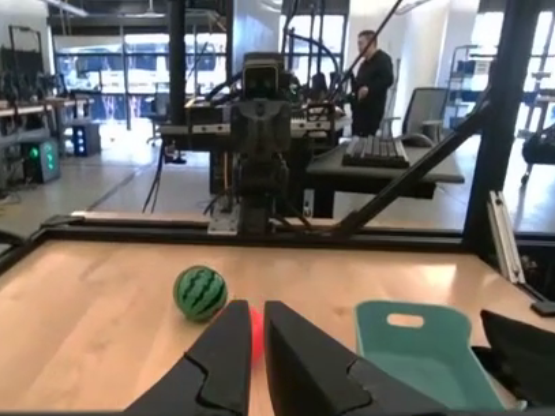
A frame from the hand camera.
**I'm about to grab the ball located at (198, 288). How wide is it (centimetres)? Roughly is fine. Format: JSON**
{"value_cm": 6}

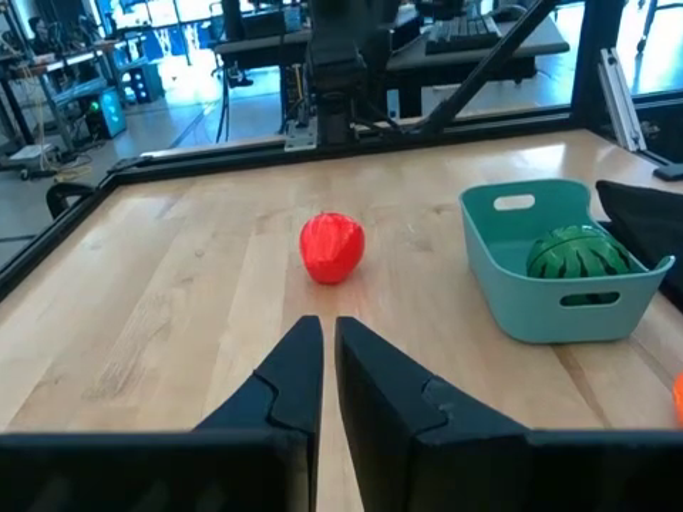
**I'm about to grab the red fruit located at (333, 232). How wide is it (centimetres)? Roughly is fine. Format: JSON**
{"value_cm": 6}

